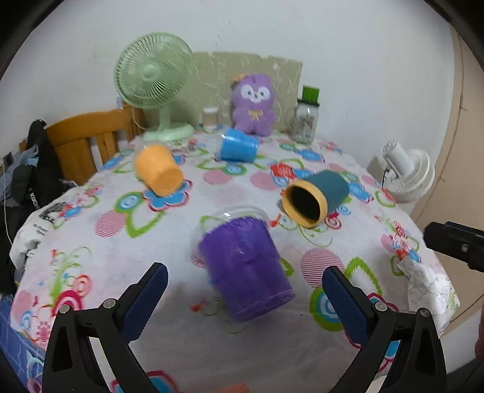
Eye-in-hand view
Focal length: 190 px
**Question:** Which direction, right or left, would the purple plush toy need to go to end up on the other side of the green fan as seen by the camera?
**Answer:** left

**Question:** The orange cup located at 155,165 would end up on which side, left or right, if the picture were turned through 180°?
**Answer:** right

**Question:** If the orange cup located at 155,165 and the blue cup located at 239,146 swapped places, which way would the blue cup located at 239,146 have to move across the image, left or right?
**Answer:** left

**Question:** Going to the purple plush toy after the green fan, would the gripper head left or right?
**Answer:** right

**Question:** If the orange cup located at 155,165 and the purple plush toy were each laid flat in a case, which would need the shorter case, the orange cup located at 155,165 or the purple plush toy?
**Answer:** the orange cup

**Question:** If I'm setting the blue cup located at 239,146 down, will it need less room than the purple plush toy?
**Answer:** yes

